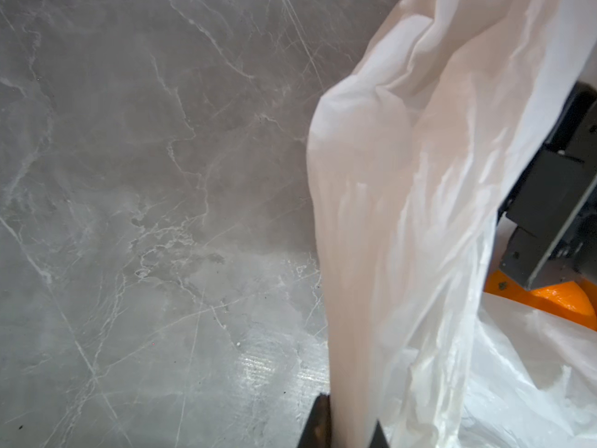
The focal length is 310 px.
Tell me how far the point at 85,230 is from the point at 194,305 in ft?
0.31

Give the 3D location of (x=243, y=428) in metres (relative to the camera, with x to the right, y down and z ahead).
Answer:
(-0.041, 0.149, 0.243)

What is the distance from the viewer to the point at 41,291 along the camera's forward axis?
0.847 ft

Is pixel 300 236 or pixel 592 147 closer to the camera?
pixel 592 147

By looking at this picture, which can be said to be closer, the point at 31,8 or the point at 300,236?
the point at 300,236

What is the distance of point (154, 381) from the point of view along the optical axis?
25.0 centimetres

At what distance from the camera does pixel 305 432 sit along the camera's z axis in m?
0.07

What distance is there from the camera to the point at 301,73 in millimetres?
247

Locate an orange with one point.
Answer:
(561, 300)

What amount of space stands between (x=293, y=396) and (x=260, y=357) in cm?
3.9

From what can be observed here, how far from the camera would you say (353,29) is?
0.24 meters

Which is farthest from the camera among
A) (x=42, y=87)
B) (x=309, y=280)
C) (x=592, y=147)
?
(x=42, y=87)

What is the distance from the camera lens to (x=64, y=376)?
0.837ft

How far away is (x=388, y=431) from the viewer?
0.14 m

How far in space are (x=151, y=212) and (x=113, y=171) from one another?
40 mm

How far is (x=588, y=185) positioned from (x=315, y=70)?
0.20 m

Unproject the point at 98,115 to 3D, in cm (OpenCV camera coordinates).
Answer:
(-14.6, -7.5, 25.8)

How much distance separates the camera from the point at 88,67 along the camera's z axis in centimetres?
26.0
